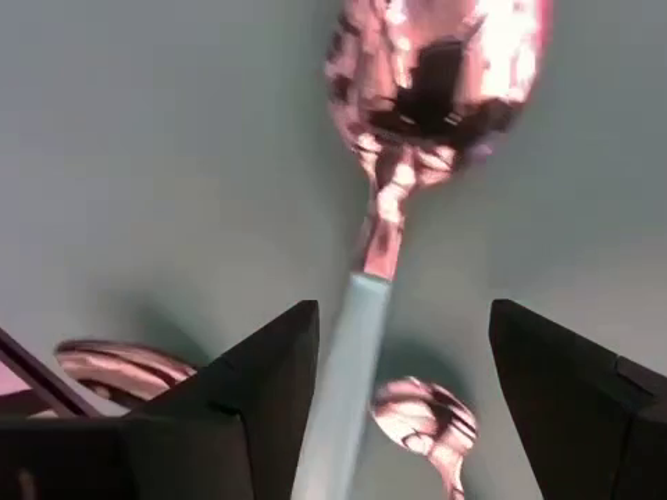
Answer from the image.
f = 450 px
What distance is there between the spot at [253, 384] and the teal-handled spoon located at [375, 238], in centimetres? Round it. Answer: 5
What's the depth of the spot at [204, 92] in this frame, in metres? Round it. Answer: 0.12
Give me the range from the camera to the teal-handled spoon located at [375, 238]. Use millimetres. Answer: 112
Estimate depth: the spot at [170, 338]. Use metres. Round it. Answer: 0.16
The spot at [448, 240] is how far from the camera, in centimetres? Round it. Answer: 11
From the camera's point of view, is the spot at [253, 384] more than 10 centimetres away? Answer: No
